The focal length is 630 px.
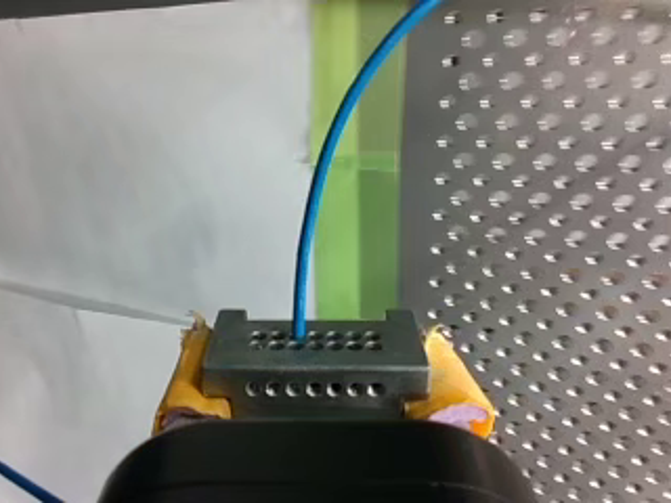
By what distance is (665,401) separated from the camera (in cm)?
35.5

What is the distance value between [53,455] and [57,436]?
0.024 metres

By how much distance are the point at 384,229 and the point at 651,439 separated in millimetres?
191

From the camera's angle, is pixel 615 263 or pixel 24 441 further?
pixel 24 441

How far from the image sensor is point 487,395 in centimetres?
38.2

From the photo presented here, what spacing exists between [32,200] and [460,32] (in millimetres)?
301

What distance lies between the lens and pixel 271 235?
38.3cm

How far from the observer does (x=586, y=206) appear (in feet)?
1.095

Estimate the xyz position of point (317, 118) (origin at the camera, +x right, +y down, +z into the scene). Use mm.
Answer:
(-10, -74, 353)

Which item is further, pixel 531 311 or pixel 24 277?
pixel 24 277

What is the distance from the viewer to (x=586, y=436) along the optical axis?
1.238 ft

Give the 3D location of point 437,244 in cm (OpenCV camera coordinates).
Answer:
(5.7, -0.4, 35.8)

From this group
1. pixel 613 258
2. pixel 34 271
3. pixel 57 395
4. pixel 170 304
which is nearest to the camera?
pixel 613 258

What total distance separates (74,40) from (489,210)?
0.263 m

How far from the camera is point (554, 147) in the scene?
327mm

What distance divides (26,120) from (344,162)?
216mm

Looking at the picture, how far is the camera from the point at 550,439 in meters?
0.379

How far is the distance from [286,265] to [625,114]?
199mm

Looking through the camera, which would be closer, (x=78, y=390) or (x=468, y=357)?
(x=468, y=357)

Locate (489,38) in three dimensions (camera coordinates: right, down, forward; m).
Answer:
(0.075, -0.104, 0.319)

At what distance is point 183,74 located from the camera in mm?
366

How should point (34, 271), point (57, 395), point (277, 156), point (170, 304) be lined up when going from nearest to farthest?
1. point (277, 156)
2. point (170, 304)
3. point (34, 271)
4. point (57, 395)

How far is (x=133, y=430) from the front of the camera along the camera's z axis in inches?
18.78
